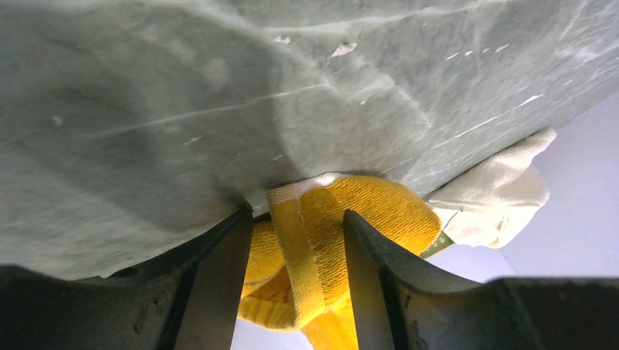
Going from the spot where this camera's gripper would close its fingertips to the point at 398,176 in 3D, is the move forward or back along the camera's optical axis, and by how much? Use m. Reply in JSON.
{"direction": "forward", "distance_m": 0.099}

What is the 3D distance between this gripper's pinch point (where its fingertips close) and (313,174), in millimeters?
20

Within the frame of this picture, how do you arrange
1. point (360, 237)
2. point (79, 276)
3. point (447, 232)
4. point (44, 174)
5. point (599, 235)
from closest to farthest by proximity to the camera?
1. point (44, 174)
2. point (360, 237)
3. point (79, 276)
4. point (447, 232)
5. point (599, 235)

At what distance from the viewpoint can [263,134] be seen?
0.096 m

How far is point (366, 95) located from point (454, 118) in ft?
0.320

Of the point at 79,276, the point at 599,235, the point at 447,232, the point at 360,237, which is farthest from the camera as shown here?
the point at 599,235

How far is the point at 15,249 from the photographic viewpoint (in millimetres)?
87

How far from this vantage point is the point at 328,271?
0.140 m

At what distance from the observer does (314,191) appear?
0.151 metres

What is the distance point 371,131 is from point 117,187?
0.316ft

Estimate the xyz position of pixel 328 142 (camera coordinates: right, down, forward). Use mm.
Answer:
(8, -14, 125)

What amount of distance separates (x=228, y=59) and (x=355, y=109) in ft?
0.185

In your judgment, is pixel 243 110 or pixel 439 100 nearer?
pixel 243 110

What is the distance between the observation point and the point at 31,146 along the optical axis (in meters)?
0.059

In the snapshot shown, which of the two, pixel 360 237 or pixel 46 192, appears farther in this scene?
pixel 360 237

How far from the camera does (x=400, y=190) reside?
0.180 m

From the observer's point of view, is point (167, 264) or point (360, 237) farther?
point (360, 237)

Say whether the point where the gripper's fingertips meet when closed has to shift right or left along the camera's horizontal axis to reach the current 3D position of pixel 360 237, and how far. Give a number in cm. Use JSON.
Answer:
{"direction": "right", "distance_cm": 2.3}

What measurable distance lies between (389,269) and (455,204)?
0.400m

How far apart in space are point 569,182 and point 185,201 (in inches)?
26.59

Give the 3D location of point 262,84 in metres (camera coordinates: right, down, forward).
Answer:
(-0.011, -0.022, 0.075)

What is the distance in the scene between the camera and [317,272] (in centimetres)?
13.8

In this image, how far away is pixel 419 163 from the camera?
24.4 centimetres

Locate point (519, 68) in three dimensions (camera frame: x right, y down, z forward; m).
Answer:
(0.105, -0.054, 0.156)

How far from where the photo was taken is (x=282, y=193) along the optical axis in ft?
0.461

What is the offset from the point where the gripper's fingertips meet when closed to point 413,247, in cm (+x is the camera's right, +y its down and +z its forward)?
(6.2, 2.0, 1.7)

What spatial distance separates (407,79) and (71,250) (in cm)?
12.7
